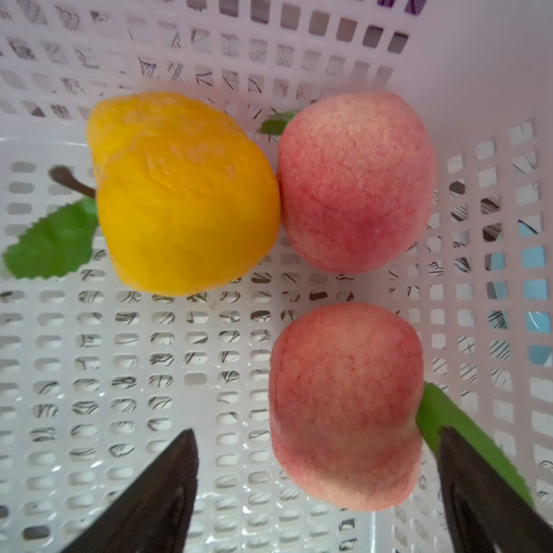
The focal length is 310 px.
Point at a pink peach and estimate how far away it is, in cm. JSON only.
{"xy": [344, 406], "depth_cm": 10.4}
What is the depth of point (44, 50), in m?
0.117
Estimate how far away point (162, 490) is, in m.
0.074
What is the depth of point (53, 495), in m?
0.139
